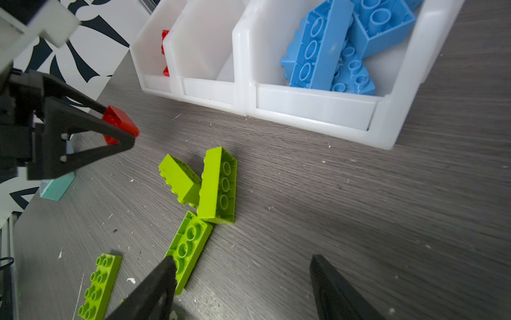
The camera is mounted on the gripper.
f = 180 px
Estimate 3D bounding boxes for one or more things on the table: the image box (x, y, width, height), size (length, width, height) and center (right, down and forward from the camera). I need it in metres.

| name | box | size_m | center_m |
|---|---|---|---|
| green toy brick | [197, 147, 40, 77] | [0.063, 0.020, 0.032] | [-0.033, 0.026, 0.173] |

